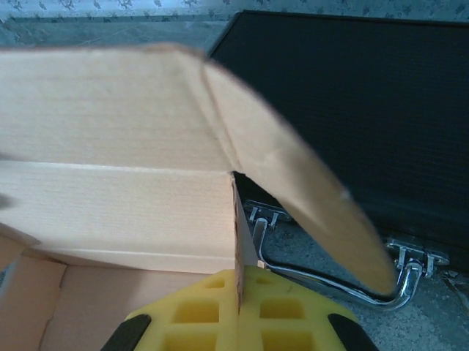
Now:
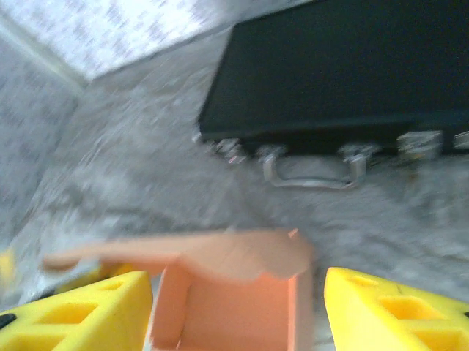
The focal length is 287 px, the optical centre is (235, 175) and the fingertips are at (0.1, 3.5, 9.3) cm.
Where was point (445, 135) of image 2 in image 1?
out of view
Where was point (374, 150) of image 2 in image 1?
[436, 260]
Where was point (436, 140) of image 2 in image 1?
out of view
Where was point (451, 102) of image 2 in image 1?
out of view
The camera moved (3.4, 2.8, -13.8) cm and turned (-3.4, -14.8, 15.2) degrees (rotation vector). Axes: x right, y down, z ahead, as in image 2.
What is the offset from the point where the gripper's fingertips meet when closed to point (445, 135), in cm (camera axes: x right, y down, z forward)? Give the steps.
Same point in image 1: out of view, so can't triangulate
Depth: about 22.9 cm
Right of the camera: about 17.0 cm
Down from the camera: about -3.3 cm
From the fingertips = (right, down, depth) - fingertips = (17.0, -3.3, 22.9) - (0.1, 3.5, 9.3) = (16.9, -6.8, 13.6) cm
If I closed now, would that point be between the fingertips? no
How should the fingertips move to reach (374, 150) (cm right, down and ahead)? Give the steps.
Same point in image 1: (436, 260)
Lens distortion: small
Without the rotation = (436, 260) rotated by (3.4, 14.8, -15.2) degrees = (590, 181)
Shift in x = 590 - 374 = 216 px
Pixels from centre = 590 - 235 = 355 px
Depth = (focal length * move right - pixels from centre * move ahead) / shift = (287 * 3.4 - 355 * (-13.8)) / 216 = (975.8 - (-4899)) / 216 = 5874.8 / 216 = 27.2 cm
Right of the camera = (x - centre x) * depth / focal length = (374 - 235) * 27.2 / 287 = 13.2 cm
Down from the camera = (y - centre y) * depth / focal length = (150 - 175) * 27.2 / 287 = -2.4 cm
From the fingertips = (right, down, depth) - fingertips = (13.2, -2.4, 27.2) - (0.1, 3.5, 9.3) = (13.1, -5.9, 17.9) cm
If I closed now, would that point be between the fingertips? no
